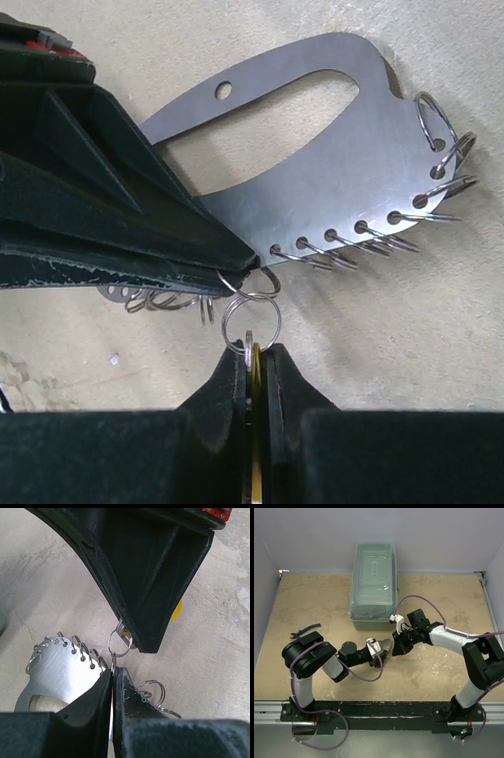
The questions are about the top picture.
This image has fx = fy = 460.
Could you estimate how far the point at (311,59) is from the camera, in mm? ~159 millimetres.
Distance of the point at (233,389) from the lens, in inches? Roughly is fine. ~4 inches.
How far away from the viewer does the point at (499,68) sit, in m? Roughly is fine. ~0.14 metres.
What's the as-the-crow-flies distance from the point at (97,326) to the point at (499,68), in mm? ~206 millimetres.
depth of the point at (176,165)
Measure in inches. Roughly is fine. ~8 inches.
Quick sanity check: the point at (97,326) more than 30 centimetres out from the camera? No.
